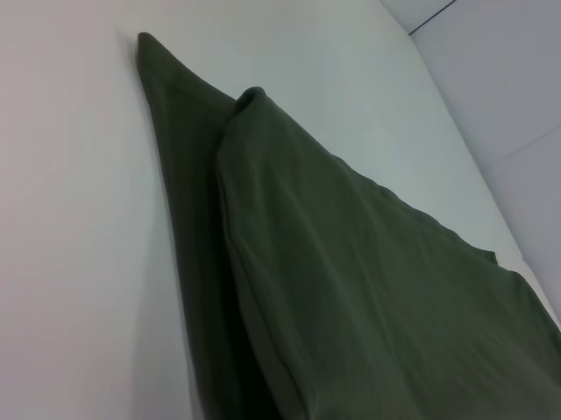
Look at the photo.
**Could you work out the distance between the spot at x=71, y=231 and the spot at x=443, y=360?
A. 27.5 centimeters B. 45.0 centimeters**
A

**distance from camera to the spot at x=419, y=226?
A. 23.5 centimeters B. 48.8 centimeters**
B

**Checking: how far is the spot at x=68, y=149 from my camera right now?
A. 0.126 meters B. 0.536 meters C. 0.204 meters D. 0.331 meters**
C

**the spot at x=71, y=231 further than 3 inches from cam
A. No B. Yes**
B

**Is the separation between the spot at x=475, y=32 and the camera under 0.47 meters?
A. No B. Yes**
A

